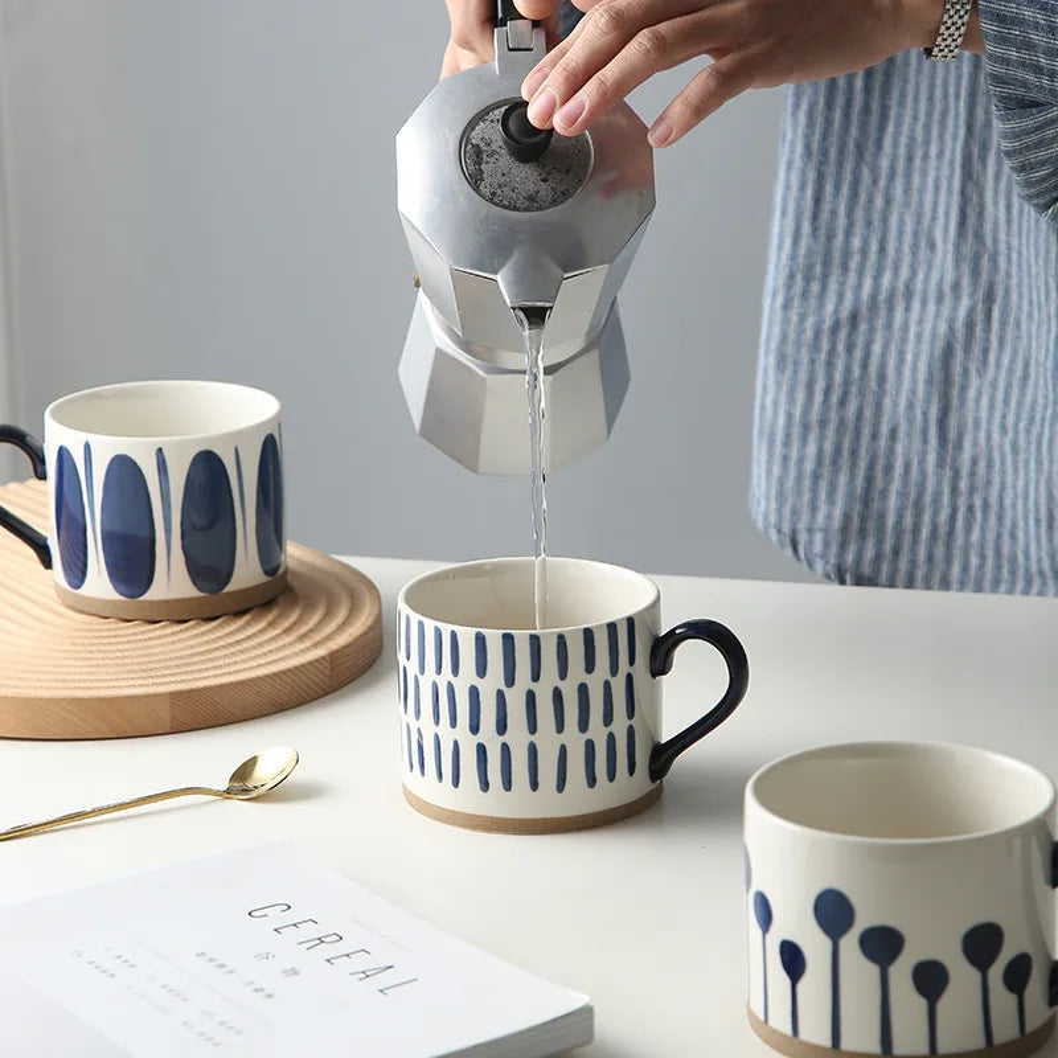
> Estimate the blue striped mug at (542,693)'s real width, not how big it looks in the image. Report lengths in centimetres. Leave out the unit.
11.4
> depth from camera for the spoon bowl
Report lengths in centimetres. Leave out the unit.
92.2
